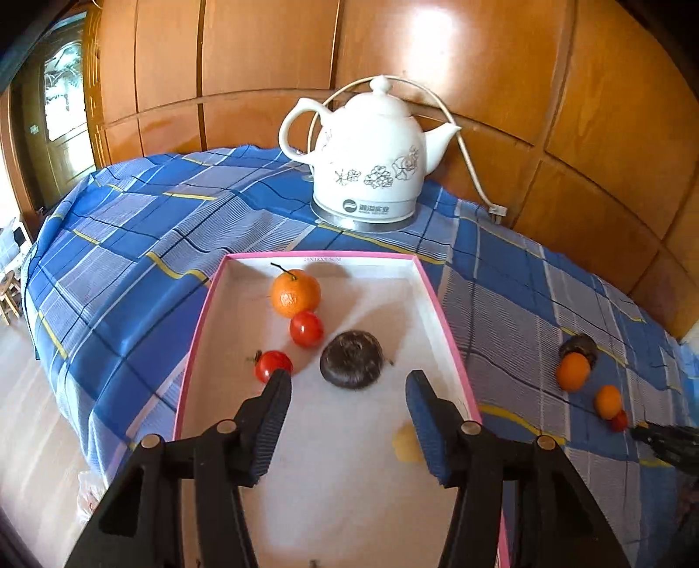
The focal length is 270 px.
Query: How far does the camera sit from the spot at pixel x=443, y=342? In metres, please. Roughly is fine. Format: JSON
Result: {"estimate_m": 0.20}
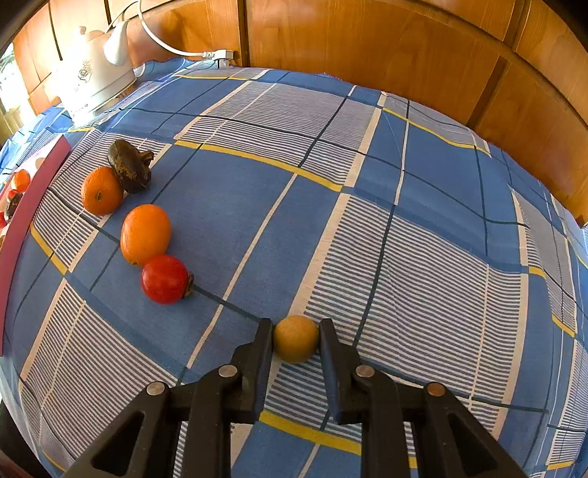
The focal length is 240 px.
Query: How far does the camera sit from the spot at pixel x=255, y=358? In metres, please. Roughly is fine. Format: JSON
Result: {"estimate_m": 0.08}
